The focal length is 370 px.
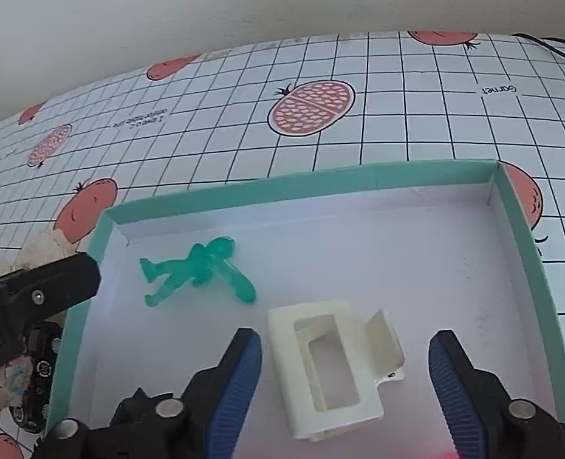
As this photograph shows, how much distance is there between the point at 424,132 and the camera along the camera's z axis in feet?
0.74

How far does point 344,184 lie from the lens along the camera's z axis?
185mm

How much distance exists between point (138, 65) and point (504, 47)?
460 millimetres

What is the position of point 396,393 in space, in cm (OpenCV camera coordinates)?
(4.5, 6.8, 13.8)

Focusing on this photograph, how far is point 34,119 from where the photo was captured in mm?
453

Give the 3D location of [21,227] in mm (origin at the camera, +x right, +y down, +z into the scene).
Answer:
(-254, -3, 296)

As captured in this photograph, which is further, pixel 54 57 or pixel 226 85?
pixel 54 57

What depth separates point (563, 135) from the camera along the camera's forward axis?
0.19 m

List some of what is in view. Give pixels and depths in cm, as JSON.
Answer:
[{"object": "tray", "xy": [523, 238], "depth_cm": 13.6}, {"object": "fruit-print cloth", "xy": [395, 113], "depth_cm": 24.1}]

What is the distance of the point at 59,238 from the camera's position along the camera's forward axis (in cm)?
23.2

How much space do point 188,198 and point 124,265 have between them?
0.06 m

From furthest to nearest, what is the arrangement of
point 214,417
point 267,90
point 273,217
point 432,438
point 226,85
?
point 226,85 → point 267,90 → point 273,217 → point 432,438 → point 214,417

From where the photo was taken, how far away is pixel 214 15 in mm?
396

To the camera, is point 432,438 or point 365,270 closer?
point 432,438

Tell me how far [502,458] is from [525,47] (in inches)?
13.61

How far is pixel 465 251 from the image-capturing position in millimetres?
165

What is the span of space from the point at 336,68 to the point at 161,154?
160 mm

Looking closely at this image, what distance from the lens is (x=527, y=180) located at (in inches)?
7.17
